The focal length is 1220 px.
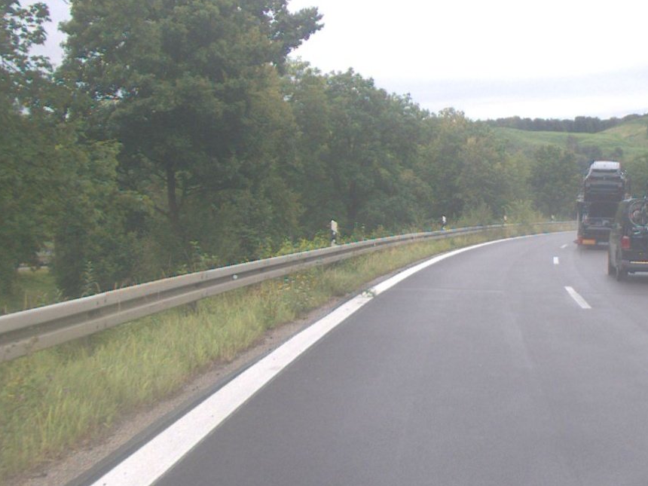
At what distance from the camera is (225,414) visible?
941 centimetres

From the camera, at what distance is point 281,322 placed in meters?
15.9

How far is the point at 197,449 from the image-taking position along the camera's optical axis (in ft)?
26.5

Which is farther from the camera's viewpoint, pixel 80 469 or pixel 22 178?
pixel 22 178

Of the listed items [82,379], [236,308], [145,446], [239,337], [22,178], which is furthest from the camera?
[22,178]

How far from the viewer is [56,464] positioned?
7.53 meters

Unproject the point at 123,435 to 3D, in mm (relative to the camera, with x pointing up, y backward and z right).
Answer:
(-1245, -8559, -1341)

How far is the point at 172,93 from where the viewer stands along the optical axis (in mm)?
28690

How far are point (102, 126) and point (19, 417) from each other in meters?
22.1

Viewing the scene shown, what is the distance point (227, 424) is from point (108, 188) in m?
10.6

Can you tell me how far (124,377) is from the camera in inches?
370

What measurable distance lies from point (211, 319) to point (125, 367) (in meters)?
4.57

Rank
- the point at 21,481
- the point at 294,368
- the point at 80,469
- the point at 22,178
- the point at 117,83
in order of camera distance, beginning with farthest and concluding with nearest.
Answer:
the point at 117,83 > the point at 22,178 > the point at 294,368 > the point at 80,469 > the point at 21,481

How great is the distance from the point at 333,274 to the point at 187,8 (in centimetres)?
1091

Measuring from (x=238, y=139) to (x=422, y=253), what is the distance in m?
11.3

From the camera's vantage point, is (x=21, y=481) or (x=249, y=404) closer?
(x=21, y=481)

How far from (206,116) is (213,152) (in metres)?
2.18

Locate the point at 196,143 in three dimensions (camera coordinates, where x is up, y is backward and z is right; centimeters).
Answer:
(234, -3059, -311)

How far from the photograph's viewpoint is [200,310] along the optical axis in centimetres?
1473

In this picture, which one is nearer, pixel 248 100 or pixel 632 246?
pixel 632 246

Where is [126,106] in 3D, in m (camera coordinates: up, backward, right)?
(3.10, -29.72, -4.63)

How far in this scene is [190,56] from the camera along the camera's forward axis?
29734mm

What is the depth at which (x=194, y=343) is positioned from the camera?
1204 cm
